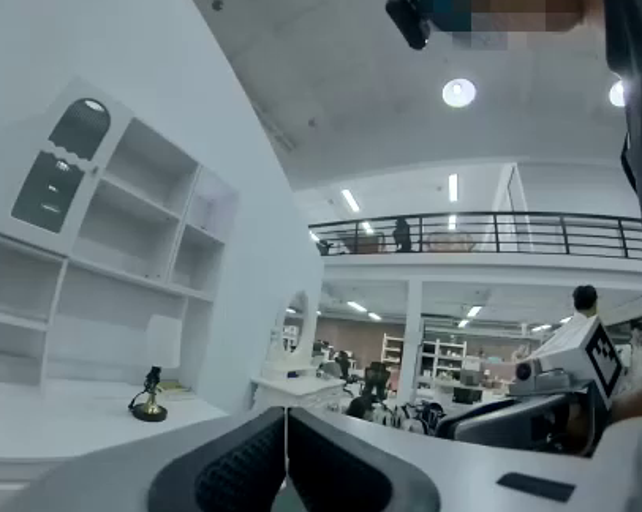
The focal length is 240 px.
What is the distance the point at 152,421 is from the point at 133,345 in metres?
0.494

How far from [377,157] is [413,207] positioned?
1393 millimetres

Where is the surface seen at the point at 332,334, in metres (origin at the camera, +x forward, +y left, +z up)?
(5.835, -0.329, -1.960)

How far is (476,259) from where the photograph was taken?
149.16 inches

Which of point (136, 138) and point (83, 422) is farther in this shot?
point (136, 138)

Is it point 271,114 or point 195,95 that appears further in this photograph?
point 271,114

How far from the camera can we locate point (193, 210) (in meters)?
1.311

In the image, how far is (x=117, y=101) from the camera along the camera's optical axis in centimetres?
69.6

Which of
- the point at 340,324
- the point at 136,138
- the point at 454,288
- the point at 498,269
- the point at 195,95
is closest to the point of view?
the point at 136,138

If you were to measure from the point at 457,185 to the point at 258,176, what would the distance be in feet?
15.974

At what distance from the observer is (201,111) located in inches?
54.04

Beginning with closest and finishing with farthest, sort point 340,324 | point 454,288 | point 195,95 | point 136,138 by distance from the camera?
point 136,138 → point 195,95 → point 454,288 → point 340,324

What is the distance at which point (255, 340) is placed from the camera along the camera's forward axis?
1.728 metres

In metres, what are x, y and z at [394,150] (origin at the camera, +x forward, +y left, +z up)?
(5.196, -1.641, 2.332)

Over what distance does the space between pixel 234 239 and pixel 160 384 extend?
104.3 centimetres

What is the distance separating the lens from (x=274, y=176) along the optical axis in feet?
6.897

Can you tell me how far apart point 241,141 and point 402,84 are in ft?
12.055

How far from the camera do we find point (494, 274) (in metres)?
3.631

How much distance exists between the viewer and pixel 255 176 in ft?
6.085

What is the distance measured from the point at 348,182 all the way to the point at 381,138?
4.326 ft

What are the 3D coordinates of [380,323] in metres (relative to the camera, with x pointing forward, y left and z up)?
(5.548, -1.439, -1.570)

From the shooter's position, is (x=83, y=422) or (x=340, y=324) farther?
(x=340, y=324)

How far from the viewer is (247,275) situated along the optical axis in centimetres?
169.8
